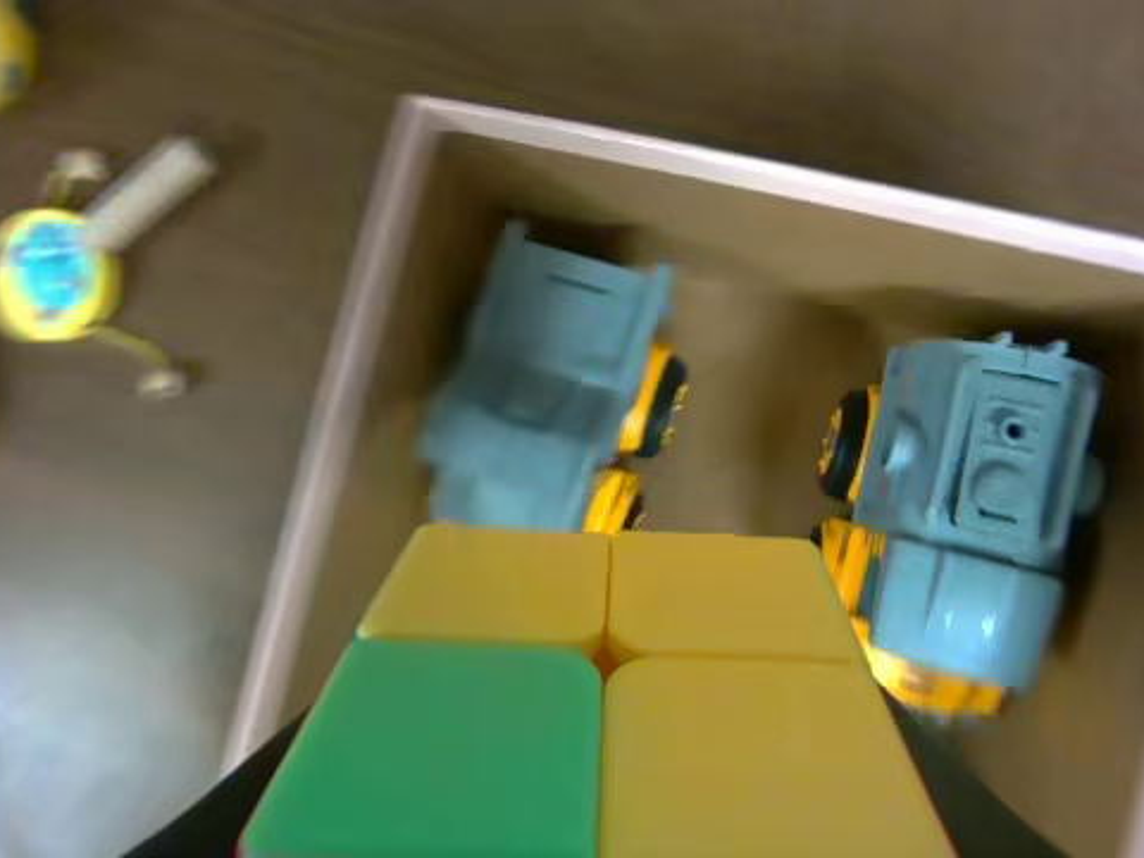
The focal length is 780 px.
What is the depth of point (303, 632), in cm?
18.3
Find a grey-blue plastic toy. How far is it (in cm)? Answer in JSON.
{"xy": [542, 389], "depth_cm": 19.9}
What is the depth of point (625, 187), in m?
0.186
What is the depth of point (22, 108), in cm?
31.5
